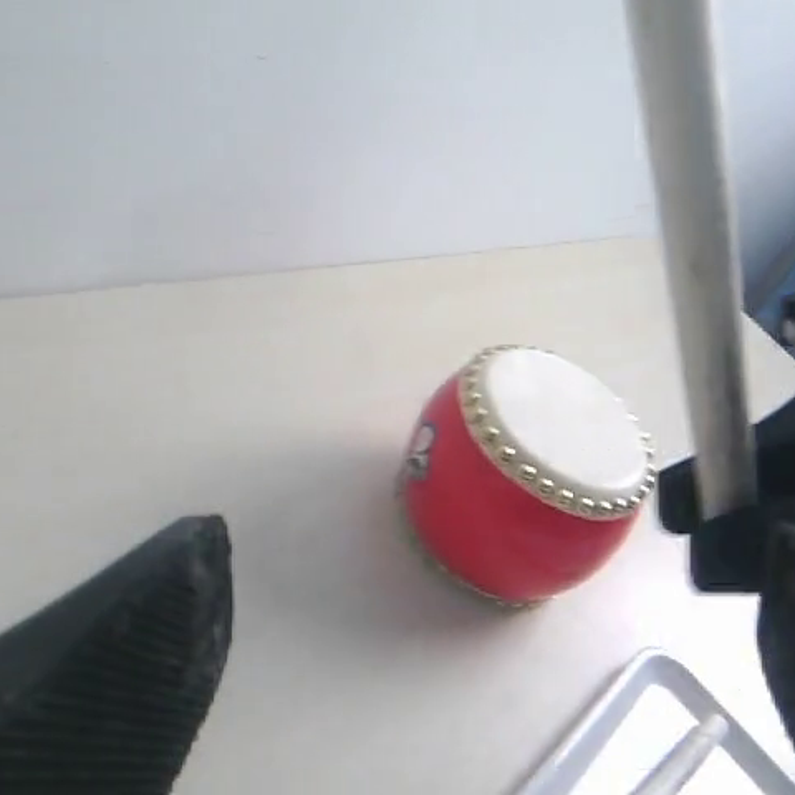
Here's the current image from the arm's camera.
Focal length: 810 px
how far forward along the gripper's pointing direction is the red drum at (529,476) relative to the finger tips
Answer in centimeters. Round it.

26 centimeters

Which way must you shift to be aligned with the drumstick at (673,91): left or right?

right

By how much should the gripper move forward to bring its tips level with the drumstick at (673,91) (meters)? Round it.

0.07 meters

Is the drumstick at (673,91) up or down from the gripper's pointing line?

up

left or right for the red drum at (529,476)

right

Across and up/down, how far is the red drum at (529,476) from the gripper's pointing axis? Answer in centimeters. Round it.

right by 1 centimeter / down by 13 centimeters

